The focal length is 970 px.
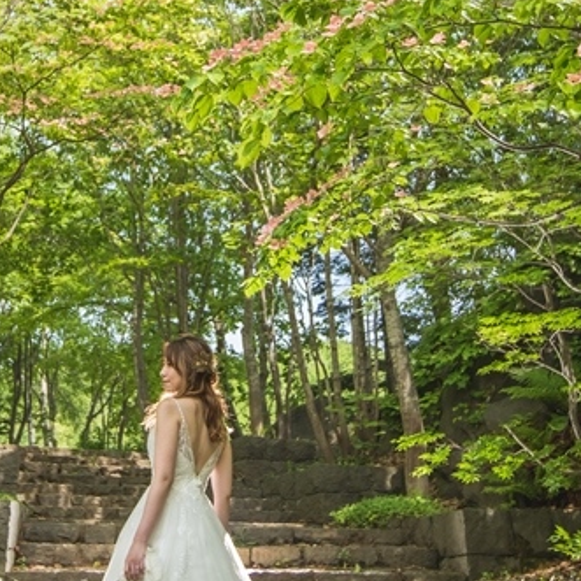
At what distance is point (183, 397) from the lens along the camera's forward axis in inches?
155

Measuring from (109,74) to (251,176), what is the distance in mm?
2871

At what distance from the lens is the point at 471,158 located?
845cm

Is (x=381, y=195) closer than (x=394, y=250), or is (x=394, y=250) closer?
(x=381, y=195)

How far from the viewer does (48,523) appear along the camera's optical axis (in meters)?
9.01

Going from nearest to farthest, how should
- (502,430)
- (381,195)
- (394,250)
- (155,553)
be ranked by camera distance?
(155,553) → (381,195) → (394,250) → (502,430)

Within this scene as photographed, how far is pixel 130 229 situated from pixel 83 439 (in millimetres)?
8702

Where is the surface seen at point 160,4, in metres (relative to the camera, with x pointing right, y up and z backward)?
(-1.45, 3.16, -10.96)

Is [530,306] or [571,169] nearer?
[571,169]

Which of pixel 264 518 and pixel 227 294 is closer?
pixel 264 518

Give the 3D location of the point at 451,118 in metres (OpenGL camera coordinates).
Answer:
(1.08, 1.16, -6.86)

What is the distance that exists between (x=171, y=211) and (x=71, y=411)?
35.0 feet

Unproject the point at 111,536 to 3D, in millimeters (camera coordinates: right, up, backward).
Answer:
(-1692, -2330, -8937)

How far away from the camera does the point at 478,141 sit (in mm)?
8286

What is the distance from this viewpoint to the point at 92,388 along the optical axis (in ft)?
76.1

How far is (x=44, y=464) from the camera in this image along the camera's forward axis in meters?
12.9

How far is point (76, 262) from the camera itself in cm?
1655

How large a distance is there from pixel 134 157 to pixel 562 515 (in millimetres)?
8154

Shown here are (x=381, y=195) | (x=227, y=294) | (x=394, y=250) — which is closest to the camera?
(x=381, y=195)

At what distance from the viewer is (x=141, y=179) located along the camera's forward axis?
16.1 m

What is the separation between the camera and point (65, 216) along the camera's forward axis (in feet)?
50.1

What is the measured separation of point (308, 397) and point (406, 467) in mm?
2200

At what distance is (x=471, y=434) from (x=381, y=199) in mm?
5935
